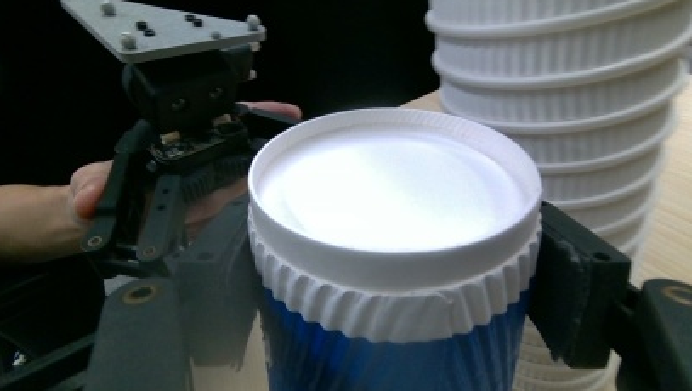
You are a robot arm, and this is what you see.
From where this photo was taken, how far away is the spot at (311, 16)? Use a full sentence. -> The depth of the spot at (311, 16) is 88cm.
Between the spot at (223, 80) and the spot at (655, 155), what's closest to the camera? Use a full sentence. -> Out of the spot at (223, 80) and the spot at (655, 155), closest to the camera is the spot at (655, 155).
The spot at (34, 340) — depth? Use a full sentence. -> The spot at (34, 340) is at a depth of 38cm.
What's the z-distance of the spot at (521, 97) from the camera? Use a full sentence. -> From the viewpoint of this photo, the spot at (521, 97) is 11cm away.
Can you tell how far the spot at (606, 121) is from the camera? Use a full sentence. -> In camera coordinates, the spot at (606, 121) has a depth of 11cm.
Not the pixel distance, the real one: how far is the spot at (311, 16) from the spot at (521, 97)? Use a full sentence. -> The estimated distance from the spot at (521, 97) to the spot at (311, 16) is 88cm.
